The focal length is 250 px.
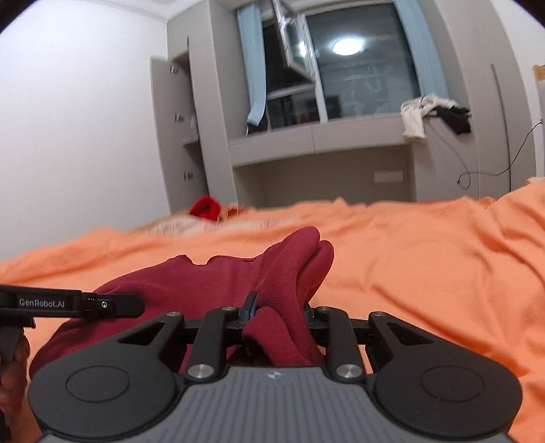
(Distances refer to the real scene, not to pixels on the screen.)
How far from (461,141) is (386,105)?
1.061m

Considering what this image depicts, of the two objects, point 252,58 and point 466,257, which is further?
point 252,58

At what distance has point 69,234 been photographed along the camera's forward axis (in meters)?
1.280

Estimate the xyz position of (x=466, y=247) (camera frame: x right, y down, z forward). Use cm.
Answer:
(28.6, 1.1, 30.6)

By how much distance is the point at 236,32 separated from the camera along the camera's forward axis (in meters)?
1.893

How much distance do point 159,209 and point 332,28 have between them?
2475 mm

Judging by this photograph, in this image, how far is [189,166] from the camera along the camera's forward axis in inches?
87.53

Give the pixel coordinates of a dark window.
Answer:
[358, 72]

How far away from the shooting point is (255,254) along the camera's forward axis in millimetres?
484

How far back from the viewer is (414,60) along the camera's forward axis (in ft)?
4.822

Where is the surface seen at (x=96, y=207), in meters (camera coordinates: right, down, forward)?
(-1.286, -0.230, 1.460)

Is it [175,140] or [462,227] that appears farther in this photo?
[175,140]

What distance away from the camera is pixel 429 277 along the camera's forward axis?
28.2 centimetres

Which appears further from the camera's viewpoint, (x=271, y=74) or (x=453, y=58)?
(x=271, y=74)

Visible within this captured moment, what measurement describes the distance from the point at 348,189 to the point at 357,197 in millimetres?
101

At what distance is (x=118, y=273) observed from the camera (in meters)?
0.494

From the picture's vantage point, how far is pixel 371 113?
6.911ft

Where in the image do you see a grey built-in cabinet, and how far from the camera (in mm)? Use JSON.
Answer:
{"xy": [341, 160], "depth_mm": 2070}

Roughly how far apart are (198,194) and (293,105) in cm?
130.4
